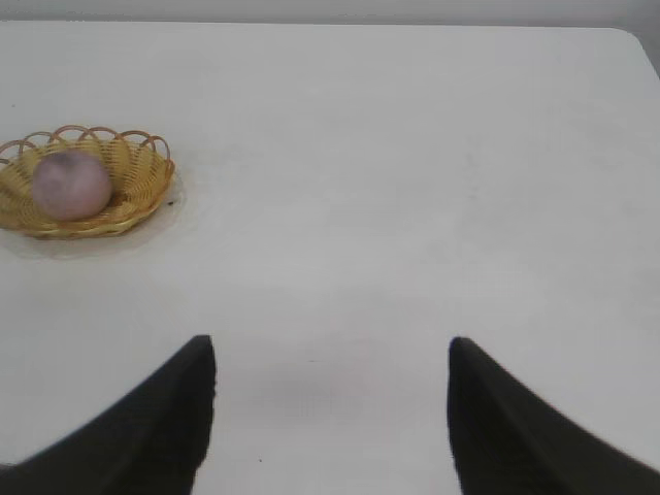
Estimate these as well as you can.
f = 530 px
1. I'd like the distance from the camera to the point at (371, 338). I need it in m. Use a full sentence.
From the viewpoint of this photo, the point at (371, 338) is 0.367 m away.
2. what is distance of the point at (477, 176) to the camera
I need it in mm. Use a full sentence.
The z-distance from the camera to the point at (477, 176) is 475 mm.
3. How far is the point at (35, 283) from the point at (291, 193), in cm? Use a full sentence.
The direct distance between the point at (35, 283) and the point at (291, 193) works out to 21.6 cm.
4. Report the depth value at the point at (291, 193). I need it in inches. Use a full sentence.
Relative to the camera, the point at (291, 193) sits at a depth of 18.7 in.
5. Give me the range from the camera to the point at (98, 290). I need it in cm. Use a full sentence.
Looking through the camera, the point at (98, 290) is about 40.8 cm away.
